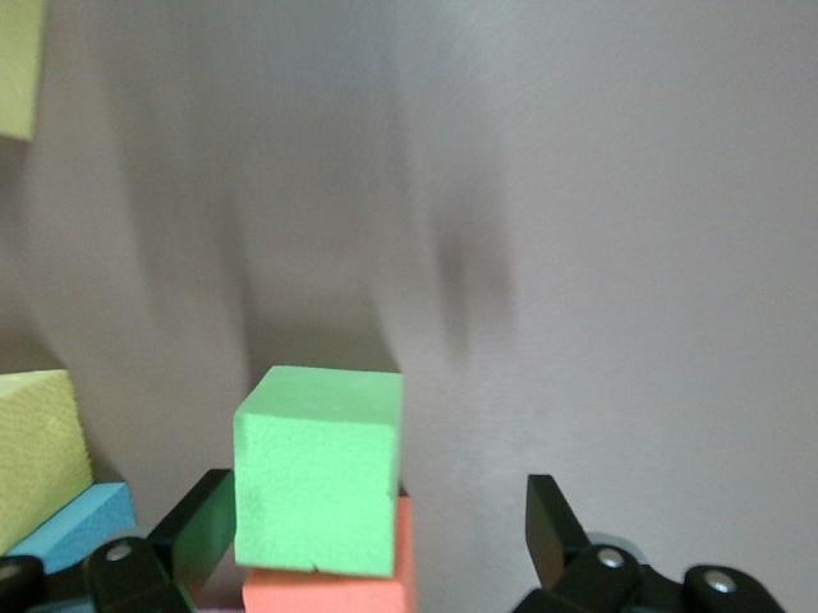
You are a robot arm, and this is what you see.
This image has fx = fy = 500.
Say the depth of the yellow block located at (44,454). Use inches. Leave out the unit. 8.6
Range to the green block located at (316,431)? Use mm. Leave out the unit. 165
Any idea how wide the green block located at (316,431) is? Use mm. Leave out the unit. 55
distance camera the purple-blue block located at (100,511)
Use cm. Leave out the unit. 22.8
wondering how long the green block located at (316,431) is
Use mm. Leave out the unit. 79
